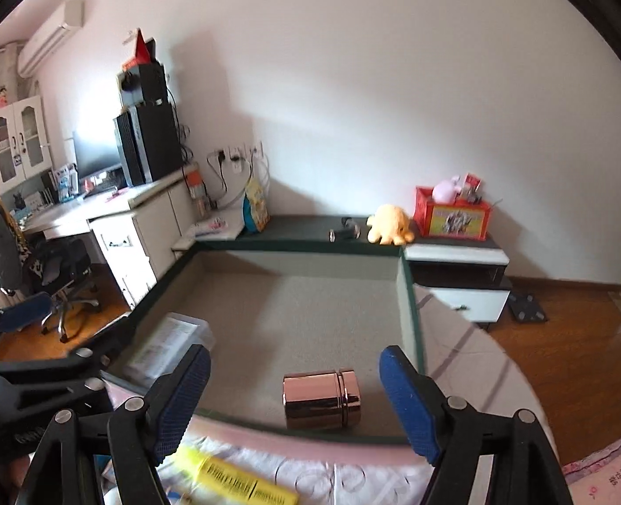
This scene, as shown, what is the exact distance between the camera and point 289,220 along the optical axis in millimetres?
1281

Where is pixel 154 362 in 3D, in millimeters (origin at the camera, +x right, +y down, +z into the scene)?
(-138, 95, 196)

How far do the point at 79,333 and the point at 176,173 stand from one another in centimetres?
118.2

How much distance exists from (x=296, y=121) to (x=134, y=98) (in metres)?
0.744

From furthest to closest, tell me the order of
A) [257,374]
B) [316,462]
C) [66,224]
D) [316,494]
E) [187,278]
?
1. [66,224]
2. [187,278]
3. [257,374]
4. [316,462]
5. [316,494]

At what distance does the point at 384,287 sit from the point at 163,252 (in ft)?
3.343

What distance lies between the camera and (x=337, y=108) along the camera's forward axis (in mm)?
1074

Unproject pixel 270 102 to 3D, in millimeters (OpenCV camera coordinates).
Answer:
(-167, -684, 1090)

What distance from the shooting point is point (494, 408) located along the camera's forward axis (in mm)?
164

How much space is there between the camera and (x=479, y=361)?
21.1 centimetres

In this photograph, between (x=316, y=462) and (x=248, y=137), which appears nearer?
(x=316, y=462)

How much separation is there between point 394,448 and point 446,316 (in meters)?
0.185

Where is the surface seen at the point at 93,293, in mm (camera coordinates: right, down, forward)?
(-1590, 259, 1510)

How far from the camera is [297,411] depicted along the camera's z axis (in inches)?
6.09

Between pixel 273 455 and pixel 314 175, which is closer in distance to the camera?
pixel 273 455

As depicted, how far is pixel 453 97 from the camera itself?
954mm

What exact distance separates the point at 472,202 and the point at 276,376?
3.844ft

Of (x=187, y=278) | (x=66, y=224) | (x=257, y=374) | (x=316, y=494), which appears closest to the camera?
(x=316, y=494)

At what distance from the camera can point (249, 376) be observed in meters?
0.220

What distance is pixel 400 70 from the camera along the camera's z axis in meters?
0.943

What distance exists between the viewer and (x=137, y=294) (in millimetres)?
1064

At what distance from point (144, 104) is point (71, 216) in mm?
623

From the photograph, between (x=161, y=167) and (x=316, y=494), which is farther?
(x=161, y=167)
